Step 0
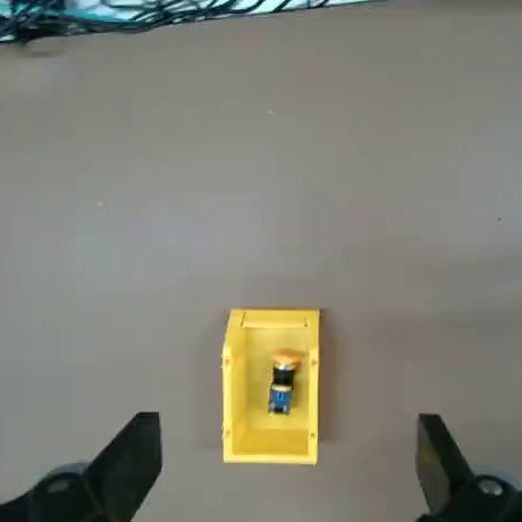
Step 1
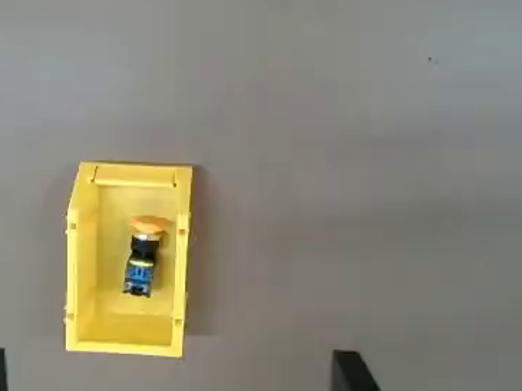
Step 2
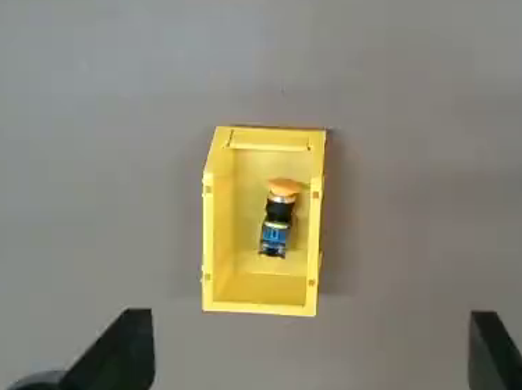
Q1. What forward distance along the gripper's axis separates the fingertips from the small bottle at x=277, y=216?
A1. 398mm.

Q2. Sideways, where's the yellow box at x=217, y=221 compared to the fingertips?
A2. 125mm to the left.

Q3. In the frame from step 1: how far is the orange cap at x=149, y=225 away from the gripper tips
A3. 421mm.

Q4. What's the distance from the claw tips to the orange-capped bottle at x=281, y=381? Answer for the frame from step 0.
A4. 420mm.

